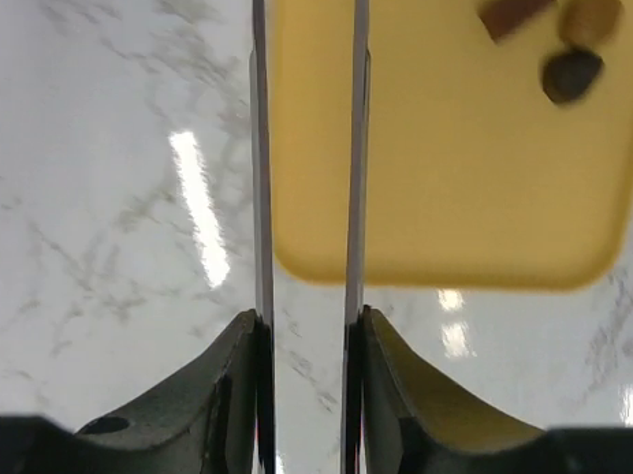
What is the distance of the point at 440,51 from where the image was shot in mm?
303

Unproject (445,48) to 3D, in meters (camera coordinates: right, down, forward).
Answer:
(0.072, -0.106, 0.303)

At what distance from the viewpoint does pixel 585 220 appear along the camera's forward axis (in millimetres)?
335

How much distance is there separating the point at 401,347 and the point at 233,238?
23.2 centimetres

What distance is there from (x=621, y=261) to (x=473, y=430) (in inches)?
13.00

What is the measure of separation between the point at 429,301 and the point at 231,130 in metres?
0.17

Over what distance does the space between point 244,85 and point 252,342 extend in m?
0.22

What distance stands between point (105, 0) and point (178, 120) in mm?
73

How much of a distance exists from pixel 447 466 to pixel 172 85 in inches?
11.63

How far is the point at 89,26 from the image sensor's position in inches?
11.65

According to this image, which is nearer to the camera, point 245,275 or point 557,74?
point 557,74

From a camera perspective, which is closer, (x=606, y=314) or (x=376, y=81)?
(x=376, y=81)

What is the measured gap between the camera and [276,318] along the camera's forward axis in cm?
35.0

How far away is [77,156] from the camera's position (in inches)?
12.42

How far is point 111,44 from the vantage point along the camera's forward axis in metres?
0.30

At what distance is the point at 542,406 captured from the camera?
1.236 feet

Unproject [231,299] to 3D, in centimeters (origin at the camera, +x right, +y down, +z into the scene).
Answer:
(-5.5, 4.1, 34.5)

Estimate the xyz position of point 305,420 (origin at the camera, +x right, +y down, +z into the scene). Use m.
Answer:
(-0.008, 0.129, 0.373)

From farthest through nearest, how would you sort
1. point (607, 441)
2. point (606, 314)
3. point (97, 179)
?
1. point (606, 314)
2. point (97, 179)
3. point (607, 441)

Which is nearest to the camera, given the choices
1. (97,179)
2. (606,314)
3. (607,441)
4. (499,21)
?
(607,441)

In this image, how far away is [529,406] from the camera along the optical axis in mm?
376

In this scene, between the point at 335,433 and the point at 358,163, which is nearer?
the point at 358,163

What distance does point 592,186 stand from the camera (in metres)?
0.33
